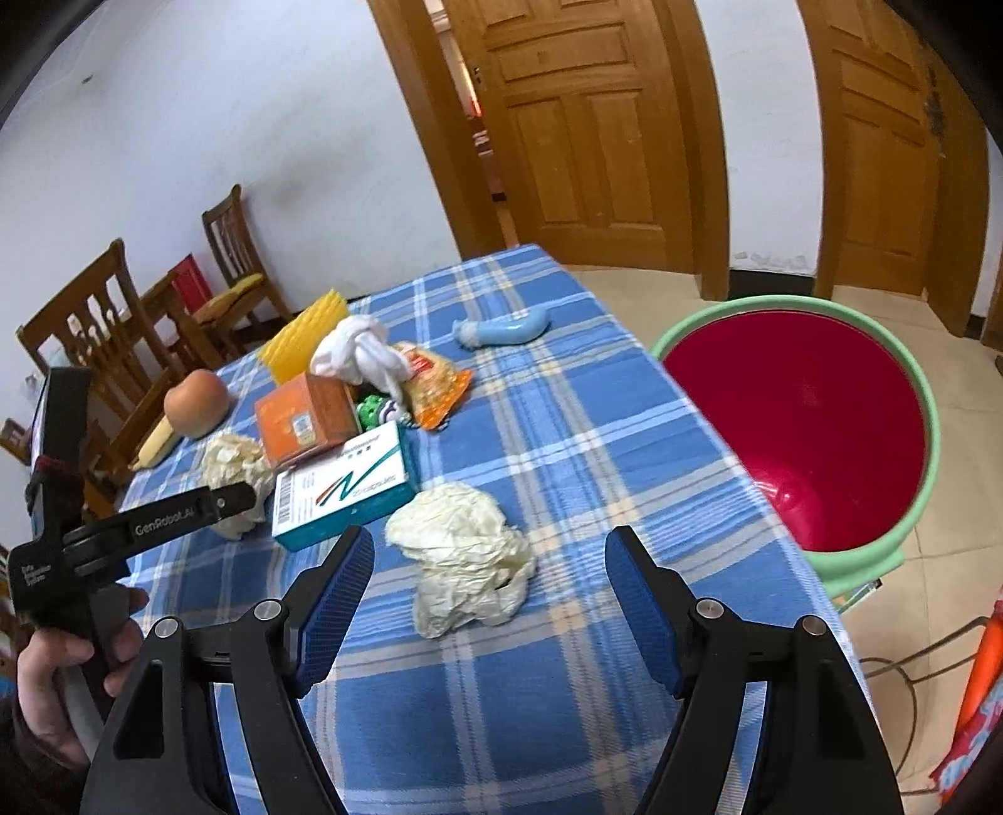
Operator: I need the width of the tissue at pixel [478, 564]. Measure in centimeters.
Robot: about 4.1 centimeters
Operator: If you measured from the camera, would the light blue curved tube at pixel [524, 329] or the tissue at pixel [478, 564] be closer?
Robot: the tissue
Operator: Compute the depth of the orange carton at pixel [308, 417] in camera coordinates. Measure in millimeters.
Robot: about 199 millimeters
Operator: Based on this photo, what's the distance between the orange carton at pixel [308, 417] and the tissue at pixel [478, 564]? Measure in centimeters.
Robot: about 13.1 centimeters
